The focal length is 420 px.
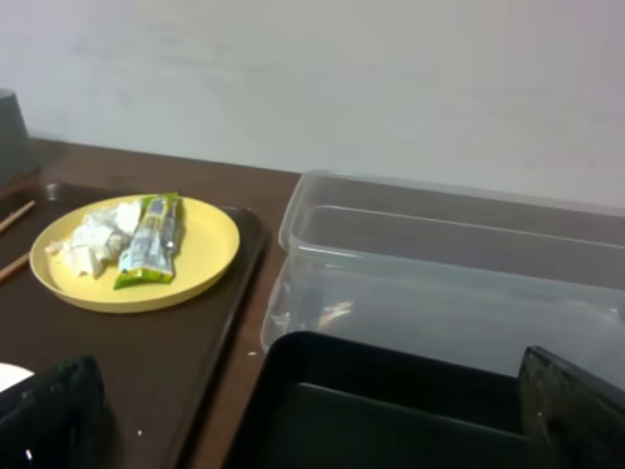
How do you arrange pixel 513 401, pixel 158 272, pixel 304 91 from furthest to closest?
pixel 304 91, pixel 158 272, pixel 513 401

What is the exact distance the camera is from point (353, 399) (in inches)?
11.26

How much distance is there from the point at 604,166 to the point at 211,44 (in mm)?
528

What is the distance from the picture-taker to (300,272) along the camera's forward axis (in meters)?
0.28

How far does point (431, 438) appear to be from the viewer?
268mm

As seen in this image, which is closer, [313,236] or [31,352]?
[31,352]

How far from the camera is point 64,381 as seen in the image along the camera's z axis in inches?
3.23

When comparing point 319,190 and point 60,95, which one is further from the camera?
point 60,95

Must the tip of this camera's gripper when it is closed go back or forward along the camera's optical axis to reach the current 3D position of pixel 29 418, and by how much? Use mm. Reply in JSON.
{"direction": "back", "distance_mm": 23}

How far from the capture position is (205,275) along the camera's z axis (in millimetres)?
381

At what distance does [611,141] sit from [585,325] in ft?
1.20

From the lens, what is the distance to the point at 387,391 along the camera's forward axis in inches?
11.15

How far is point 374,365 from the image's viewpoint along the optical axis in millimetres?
276

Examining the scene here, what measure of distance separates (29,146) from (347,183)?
441 mm

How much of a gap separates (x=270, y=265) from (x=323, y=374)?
14.8 cm

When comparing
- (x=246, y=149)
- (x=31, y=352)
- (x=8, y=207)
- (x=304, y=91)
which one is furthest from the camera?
(x=246, y=149)

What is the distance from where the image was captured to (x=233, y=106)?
57.8 cm

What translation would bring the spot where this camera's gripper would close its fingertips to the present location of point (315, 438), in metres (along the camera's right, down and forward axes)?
(0.005, 0.091, 0.164)

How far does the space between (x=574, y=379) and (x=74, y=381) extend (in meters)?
0.10

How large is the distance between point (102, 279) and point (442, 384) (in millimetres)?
288

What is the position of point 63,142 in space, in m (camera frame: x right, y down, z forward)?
(-0.385, -0.142, 0.636)

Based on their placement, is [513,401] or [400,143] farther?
[400,143]

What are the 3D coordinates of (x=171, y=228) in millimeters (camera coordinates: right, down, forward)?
(-138, -6, 409)

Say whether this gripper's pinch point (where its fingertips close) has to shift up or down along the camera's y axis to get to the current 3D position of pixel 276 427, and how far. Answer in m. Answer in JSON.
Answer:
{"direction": "down", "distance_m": 0.086}

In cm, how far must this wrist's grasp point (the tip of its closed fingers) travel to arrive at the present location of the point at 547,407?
5.0

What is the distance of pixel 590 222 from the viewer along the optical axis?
366 millimetres

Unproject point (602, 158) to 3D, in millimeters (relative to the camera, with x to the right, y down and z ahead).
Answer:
(365, -96, 539)
